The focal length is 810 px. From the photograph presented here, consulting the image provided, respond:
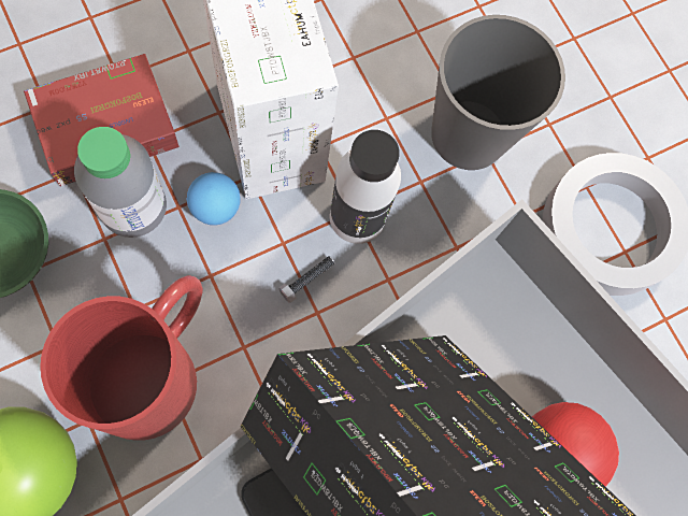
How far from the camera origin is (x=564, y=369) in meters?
0.593

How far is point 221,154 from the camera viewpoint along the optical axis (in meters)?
0.622

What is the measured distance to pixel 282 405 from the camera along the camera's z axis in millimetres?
440

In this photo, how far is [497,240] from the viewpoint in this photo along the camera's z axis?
61.4 centimetres

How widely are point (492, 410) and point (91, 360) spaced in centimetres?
27.2

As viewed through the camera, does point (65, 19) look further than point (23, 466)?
Yes

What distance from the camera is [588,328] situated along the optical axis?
1.909 ft

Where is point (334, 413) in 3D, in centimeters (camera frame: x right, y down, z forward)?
(-0.5, 8.1, 41.9)

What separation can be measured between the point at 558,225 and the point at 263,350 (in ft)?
0.777

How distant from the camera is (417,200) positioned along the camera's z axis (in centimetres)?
62.4

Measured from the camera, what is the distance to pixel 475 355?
0.591m

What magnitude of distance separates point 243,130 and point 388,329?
18.7 cm

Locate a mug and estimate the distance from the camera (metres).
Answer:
[123, 363], 0.570 metres

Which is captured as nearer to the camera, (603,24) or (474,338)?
(474,338)

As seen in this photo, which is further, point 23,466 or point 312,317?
point 312,317

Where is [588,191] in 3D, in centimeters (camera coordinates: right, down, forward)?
(19.3, -5.2, 63.6)

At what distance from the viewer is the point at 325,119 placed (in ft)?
1.684

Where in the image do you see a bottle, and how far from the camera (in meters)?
(366, 187), 0.513 meters

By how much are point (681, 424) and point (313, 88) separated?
0.341 metres
